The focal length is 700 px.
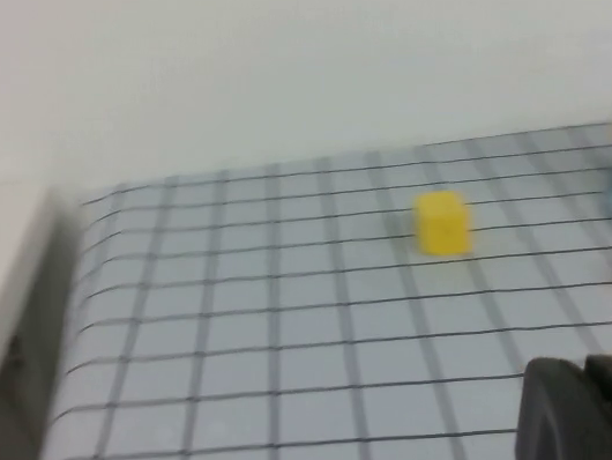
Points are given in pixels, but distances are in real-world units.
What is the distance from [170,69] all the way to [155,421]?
34.8 centimetres

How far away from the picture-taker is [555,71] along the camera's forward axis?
2.199 feet

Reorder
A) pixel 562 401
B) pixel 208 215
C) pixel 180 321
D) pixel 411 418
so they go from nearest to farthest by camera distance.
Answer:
1. pixel 562 401
2. pixel 411 418
3. pixel 180 321
4. pixel 208 215

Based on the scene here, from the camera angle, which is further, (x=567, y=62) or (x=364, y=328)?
(x=567, y=62)

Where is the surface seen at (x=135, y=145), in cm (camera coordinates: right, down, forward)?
(-16.3, -8.1, 67.3)

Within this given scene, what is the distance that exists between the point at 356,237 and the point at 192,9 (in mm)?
248

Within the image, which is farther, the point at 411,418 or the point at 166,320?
the point at 166,320

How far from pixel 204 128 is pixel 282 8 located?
13.4 cm

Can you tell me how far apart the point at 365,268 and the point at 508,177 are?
0.605 feet

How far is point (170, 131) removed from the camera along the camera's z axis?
668 mm

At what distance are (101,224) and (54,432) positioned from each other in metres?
0.247

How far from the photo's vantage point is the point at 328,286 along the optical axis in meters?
0.502

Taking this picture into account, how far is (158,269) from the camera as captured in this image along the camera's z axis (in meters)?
0.543

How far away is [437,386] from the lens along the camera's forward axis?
1.328 ft

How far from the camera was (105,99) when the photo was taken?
648 mm

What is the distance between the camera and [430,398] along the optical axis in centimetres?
39.7

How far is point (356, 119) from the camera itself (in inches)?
26.65

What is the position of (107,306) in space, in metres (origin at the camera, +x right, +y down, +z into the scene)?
(-0.142, 0.055, 0.507)

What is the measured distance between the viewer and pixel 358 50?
644 millimetres

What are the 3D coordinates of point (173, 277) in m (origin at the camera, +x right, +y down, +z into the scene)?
(-0.100, 0.036, 0.532)

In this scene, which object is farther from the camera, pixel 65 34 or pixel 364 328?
pixel 65 34

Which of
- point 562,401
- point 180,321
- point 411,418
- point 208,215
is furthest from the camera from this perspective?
point 208,215

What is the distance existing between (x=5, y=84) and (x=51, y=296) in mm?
221
